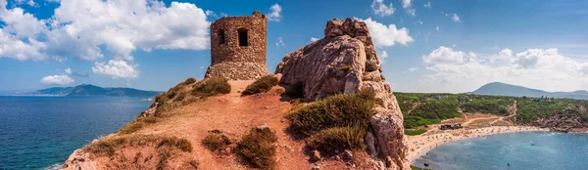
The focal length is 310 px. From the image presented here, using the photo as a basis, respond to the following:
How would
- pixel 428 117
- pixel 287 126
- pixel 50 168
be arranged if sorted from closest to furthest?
pixel 287 126
pixel 50 168
pixel 428 117

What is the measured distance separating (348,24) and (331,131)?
6.66 m

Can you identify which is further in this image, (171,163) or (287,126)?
(287,126)

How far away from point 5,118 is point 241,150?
91780 mm

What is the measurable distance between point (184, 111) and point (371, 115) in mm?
7221

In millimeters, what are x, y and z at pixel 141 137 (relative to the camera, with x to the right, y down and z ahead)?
(-3963, 1364, 7934)

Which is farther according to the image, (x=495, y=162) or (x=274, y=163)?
(x=495, y=162)

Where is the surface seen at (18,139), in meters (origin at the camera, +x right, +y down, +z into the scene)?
(-38.27, 7.54, 42.31)

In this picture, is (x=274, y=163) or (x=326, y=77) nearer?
(x=274, y=163)

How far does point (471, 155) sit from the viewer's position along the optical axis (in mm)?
48438

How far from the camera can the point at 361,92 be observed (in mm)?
8586

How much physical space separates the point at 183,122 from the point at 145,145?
219 cm

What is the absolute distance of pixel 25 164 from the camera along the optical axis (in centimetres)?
2998

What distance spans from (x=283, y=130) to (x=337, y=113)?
5.56 feet

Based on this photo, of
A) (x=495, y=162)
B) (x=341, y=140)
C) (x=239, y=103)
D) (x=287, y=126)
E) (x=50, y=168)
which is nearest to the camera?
(x=341, y=140)

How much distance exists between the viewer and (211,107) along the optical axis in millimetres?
11938

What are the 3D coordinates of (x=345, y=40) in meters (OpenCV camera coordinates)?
(1.95, -1.69, 11.55)

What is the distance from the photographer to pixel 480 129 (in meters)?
71.1

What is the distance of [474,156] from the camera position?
4778 cm

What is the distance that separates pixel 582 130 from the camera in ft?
246

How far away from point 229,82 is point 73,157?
10.0 metres

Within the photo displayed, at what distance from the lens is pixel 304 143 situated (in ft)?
26.1

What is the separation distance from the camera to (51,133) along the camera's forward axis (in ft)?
160
